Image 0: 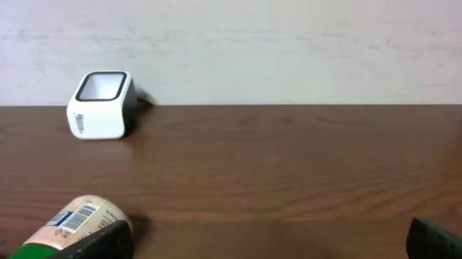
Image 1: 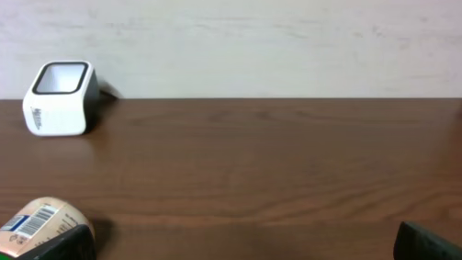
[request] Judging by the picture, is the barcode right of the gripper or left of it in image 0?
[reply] left
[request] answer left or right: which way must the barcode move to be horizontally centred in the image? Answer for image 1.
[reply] right
